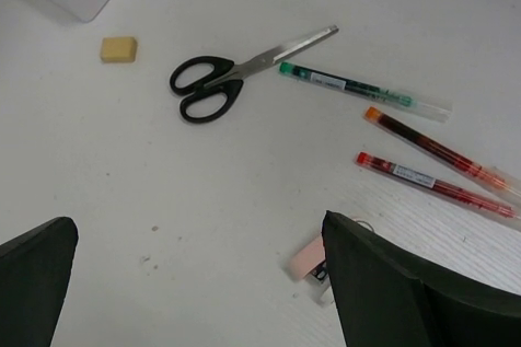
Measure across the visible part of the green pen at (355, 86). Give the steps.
Real span ≈ 14.0 cm
Edges: (280, 65), (448, 113)
Apparent span = √((448 - 280)² + (113 - 65)²) = 175 px
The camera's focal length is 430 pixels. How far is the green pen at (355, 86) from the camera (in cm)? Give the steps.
Depth = focal length × real span / apparent span = 430 × 14.0 / 175 = 34.4 cm
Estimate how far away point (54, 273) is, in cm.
12.9
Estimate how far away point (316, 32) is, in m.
0.38
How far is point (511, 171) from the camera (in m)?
0.32
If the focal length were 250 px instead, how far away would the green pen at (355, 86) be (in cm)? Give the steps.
Depth = focal length × real span / apparent span = 250 × 14.0 / 175 = 20.0 cm
